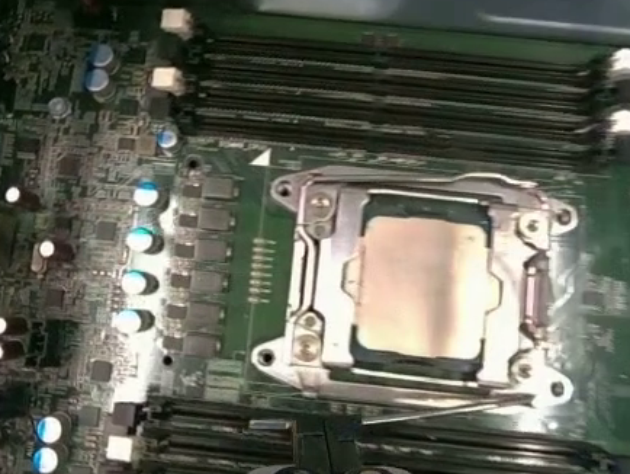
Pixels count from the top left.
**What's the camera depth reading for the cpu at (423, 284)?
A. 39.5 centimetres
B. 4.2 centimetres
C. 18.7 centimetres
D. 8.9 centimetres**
C.

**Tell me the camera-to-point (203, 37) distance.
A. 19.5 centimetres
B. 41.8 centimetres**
A.

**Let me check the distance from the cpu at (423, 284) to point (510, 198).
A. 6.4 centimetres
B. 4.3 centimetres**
B.

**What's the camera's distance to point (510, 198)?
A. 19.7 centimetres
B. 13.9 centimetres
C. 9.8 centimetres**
A.

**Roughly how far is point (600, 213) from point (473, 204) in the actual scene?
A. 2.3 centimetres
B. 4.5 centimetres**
B.

